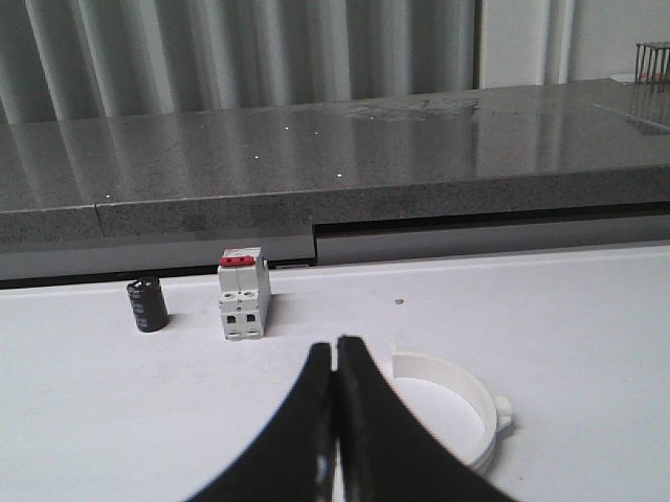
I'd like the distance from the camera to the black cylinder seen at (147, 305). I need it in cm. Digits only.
48.7
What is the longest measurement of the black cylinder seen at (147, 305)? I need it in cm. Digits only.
5.4
